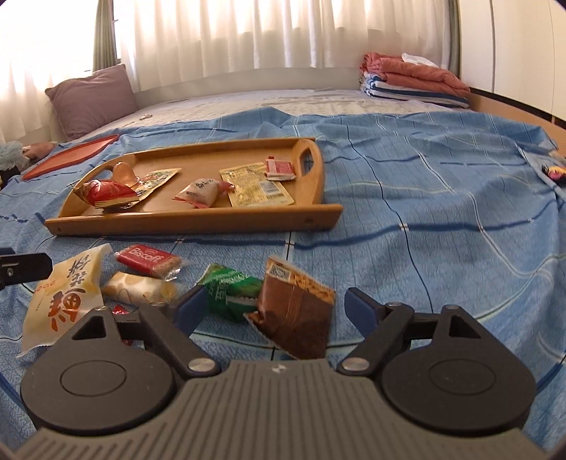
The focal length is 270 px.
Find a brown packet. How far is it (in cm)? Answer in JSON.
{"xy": [297, 311], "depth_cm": 13.3}
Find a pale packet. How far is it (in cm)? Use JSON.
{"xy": [142, 288], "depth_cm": 17.5}
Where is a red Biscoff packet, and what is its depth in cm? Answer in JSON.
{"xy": [149, 259], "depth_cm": 20.6}
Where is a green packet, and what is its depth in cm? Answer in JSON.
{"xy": [230, 287], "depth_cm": 16.3}
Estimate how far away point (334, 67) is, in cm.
135.1
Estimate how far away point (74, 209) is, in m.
0.29
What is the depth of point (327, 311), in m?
0.14
